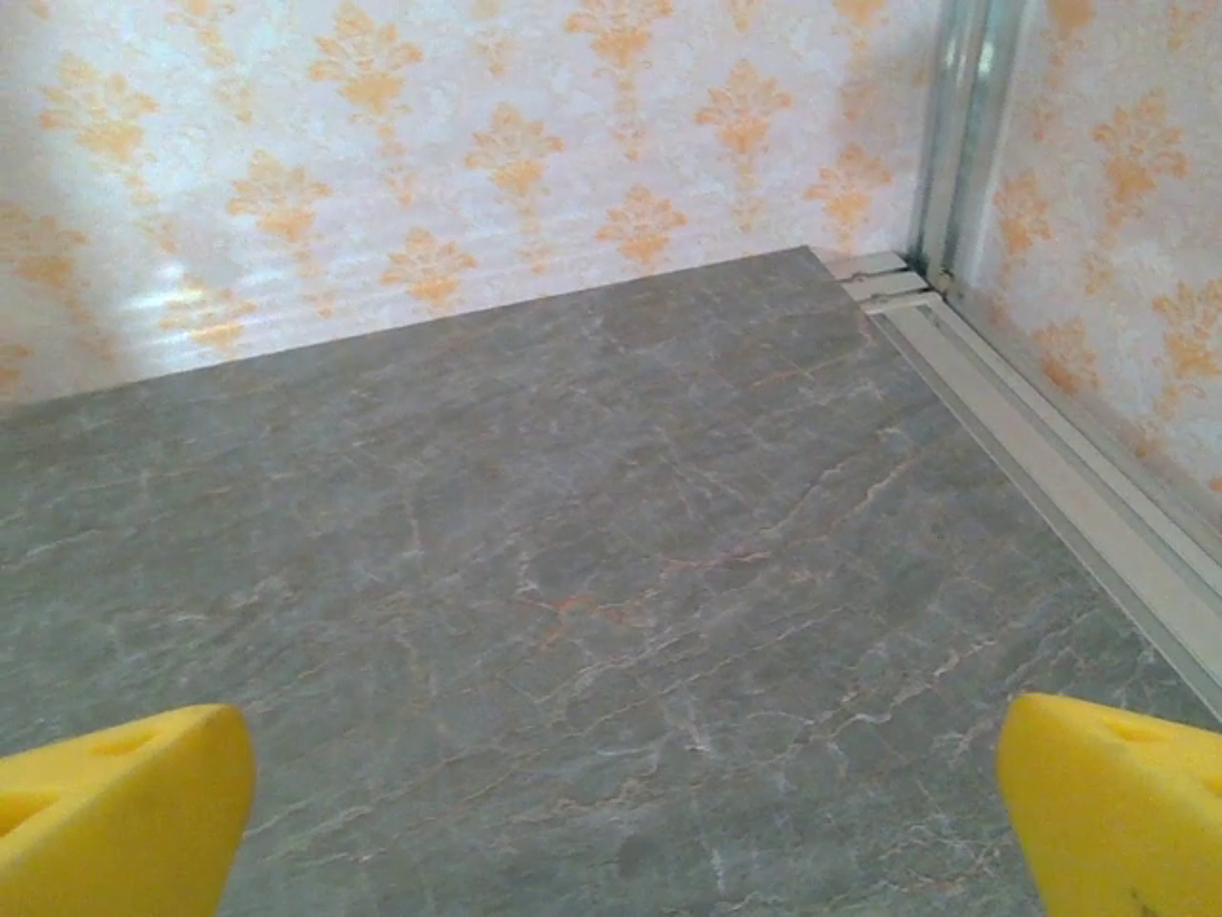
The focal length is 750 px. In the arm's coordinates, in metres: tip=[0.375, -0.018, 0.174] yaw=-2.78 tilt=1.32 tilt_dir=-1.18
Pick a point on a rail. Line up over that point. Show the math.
Rail: at (1072, 480)
Where the gripper would land: below the picture
Gap right in the picture ≈ 0.194 m
Gap up in the picture ≈ 0.212 m
Picture right, in the arm's axes = (cos(yaw), sin(yaw)) = (cos(-2.78), sin(-2.78)) = (-0.935, -0.354)
Picture up, in the arm's axes = (-sin(yaw), cos(yaw)) = (0.354, -0.935)
Move = gap right · picture right + gap up · picture up = 0.194 · (-0.935, -0.354) + 0.212 · (0.354, -0.935) = (-0.106, -0.267) m
New position = tip + move = (0.375, -0.018) + (-0.106, -0.267) = (0.269, -0.285) m
Length of the move = √((-0.106)² + (-0.267)²) = 0.287 m
Already lined up (within 0.02 m)? 0.287 ≥ 0.02, so no
